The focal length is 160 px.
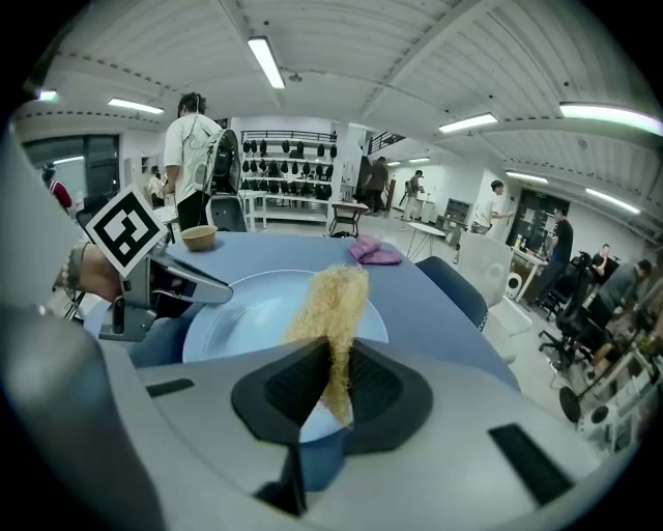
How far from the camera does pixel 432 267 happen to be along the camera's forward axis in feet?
1.455

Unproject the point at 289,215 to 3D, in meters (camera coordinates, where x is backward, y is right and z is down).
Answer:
(-3.324, -1.042, -1.002)

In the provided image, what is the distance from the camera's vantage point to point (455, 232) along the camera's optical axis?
3331 millimetres

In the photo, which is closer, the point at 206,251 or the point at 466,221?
the point at 206,251

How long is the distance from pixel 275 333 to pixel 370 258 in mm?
314

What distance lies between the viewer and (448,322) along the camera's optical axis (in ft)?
0.827

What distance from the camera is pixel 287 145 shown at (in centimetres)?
271.0

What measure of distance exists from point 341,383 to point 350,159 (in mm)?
5487

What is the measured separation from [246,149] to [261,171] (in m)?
0.564

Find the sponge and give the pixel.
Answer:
(332, 307)

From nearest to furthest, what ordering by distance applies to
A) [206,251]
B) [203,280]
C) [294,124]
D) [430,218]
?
[203,280] → [206,251] → [294,124] → [430,218]

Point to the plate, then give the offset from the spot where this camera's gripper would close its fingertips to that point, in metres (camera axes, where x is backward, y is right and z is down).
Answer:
(249,311), offset (-0.115, -0.131, 0.028)

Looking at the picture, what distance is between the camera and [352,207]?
2.666m

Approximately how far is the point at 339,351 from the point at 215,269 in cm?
35.7

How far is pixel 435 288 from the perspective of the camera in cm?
35.5

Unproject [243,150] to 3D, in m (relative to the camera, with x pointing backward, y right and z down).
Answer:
(-2.547, -1.897, -2.243)

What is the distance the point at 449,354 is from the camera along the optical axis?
189 millimetres

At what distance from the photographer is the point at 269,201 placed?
3522 millimetres

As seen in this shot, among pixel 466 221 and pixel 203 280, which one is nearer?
pixel 203 280
